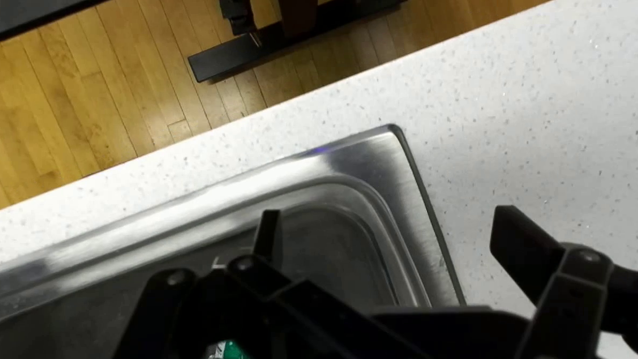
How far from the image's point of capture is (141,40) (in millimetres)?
1116

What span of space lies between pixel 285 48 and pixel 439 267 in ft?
2.973

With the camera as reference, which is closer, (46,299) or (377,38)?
(46,299)

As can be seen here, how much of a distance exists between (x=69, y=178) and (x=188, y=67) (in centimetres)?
48.8

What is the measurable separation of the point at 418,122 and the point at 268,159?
118 millimetres

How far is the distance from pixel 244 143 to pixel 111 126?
1022 mm

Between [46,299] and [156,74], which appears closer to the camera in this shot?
[46,299]

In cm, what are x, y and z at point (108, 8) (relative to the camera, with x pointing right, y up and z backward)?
(-59.9, 48.7, -110.2)

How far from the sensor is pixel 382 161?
0.298 m

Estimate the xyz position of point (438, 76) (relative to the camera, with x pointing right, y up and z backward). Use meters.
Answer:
(0.089, 0.077, -0.294)

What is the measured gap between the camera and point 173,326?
88 mm

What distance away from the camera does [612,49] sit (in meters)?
0.296

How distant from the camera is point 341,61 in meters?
1.144

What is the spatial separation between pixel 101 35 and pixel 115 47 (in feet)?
0.163

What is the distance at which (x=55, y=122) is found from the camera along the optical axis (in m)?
1.137

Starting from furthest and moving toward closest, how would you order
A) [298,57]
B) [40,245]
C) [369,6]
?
[298,57] → [369,6] → [40,245]

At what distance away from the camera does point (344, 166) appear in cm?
29.8

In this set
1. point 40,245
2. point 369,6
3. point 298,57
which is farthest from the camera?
point 298,57

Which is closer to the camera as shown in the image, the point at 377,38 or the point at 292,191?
the point at 292,191

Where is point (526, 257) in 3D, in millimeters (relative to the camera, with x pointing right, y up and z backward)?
(71, -27, -135)

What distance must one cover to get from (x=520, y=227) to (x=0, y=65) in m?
1.428

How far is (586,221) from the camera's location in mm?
313

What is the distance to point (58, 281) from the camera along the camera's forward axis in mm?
309
